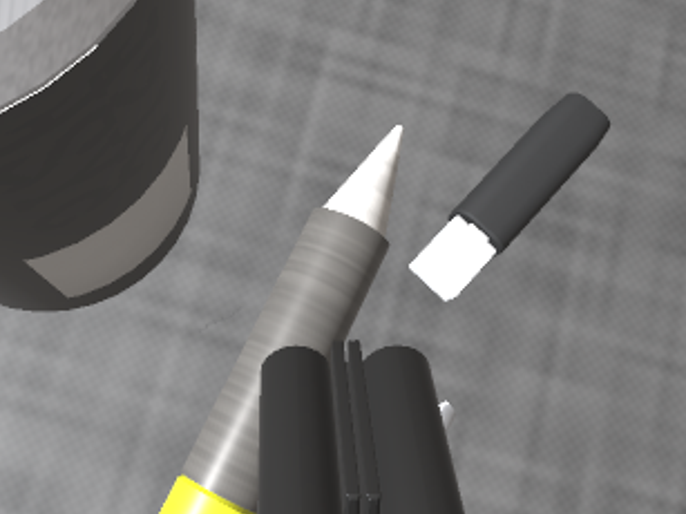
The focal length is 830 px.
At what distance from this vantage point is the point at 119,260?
151mm

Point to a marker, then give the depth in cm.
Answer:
(291, 318), 17.1 cm

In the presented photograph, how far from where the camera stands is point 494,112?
0.678 ft

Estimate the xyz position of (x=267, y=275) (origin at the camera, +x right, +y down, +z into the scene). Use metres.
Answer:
(-0.018, 0.004, 0.190)

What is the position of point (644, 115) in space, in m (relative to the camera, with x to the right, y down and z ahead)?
(0.075, -0.036, 0.213)

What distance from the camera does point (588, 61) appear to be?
21.3 centimetres

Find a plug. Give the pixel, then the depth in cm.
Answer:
[512,193], 18.8 cm

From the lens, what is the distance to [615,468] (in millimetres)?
195

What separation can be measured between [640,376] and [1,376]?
0.144 meters

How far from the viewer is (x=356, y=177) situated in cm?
18.4

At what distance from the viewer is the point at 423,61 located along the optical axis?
20.6 centimetres

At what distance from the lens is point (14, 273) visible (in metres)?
0.129

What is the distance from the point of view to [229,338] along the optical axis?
0.611 ft
